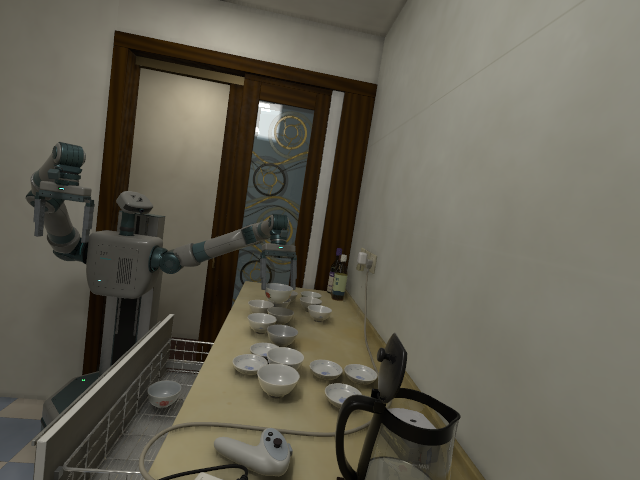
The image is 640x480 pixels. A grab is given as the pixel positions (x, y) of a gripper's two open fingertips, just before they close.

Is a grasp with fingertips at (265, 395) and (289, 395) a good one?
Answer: No

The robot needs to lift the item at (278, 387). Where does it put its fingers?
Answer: [[261, 396], [296, 393]]

